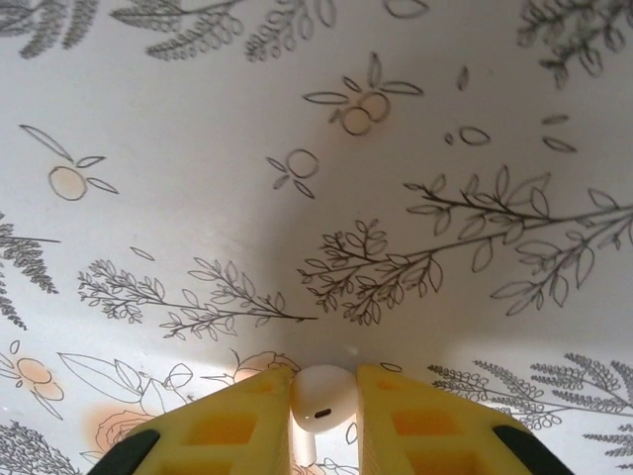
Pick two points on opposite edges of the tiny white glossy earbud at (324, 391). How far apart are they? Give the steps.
True span ≈ 1.7 cm
Edge pixels: (324, 365), (324, 430)
Span in pixels = 430 - 365 = 65 px
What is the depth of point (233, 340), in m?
0.096
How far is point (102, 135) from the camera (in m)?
0.077
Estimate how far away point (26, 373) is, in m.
0.115
